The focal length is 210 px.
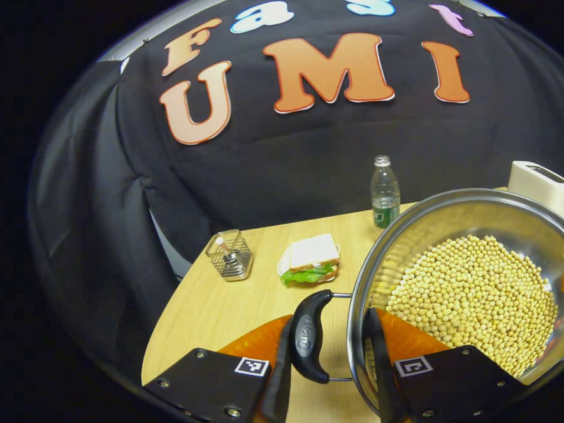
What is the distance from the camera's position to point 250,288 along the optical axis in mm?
293

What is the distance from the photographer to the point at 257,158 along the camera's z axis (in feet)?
1.727

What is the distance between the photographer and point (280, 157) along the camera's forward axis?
1.687ft

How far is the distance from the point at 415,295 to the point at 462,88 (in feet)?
1.916

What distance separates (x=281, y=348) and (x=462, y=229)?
23.5 centimetres

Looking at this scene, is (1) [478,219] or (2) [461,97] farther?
(2) [461,97]

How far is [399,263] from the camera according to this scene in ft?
0.548

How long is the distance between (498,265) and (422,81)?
0.481 meters

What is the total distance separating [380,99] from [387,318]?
19.28 inches

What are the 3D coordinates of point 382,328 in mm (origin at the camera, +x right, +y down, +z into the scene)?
(55, 81, 92)

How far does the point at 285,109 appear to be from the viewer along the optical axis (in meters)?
0.434

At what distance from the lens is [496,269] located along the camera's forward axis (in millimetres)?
120

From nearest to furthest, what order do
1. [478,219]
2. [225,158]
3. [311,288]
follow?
[478,219]
[311,288]
[225,158]

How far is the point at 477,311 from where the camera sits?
0.333 ft

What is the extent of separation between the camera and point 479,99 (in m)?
0.270

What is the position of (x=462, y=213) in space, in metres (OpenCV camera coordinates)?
(0.196, 0.001, 0.160)

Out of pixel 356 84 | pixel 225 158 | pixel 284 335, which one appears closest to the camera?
pixel 284 335

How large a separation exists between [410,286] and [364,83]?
472 mm

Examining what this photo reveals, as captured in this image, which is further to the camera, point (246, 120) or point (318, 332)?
point (246, 120)

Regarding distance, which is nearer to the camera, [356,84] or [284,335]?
[284,335]

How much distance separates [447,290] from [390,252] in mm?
83

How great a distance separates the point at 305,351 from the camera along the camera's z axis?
0.096 m

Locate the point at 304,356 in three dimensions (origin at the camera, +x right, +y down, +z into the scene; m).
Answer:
(0.007, 0.098, 0.093)
